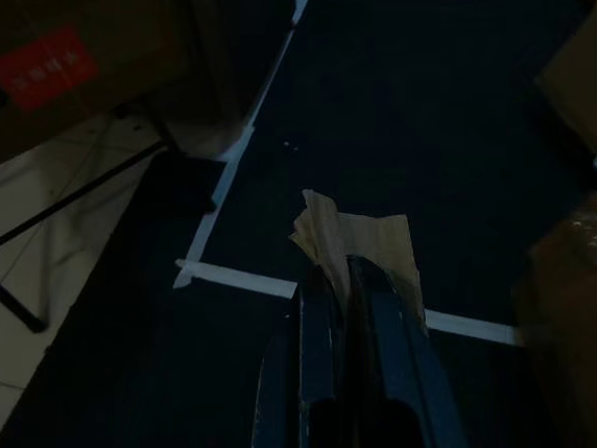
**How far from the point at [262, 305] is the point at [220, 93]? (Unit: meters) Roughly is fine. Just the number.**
0.48

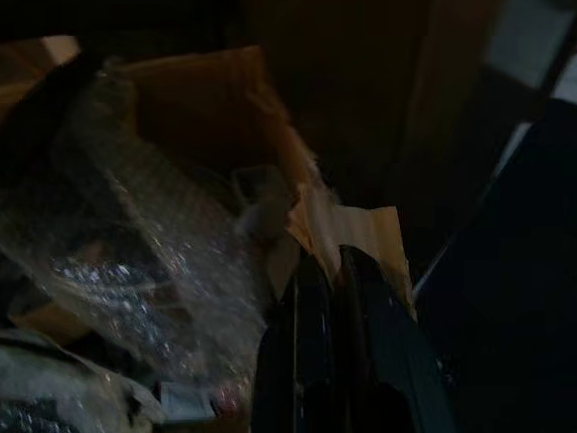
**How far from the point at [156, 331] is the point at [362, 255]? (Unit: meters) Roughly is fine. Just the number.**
0.16

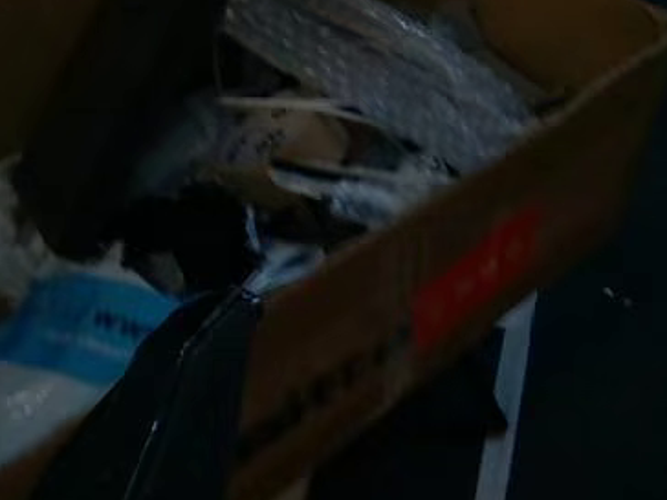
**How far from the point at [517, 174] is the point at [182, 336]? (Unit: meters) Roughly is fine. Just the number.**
0.28

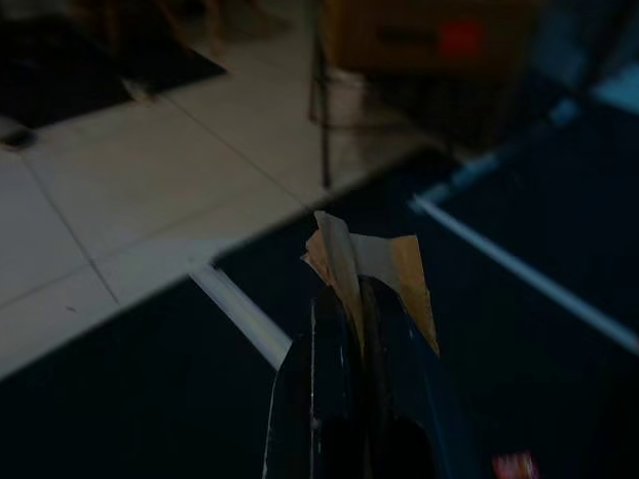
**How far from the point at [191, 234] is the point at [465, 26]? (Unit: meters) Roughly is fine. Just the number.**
0.81

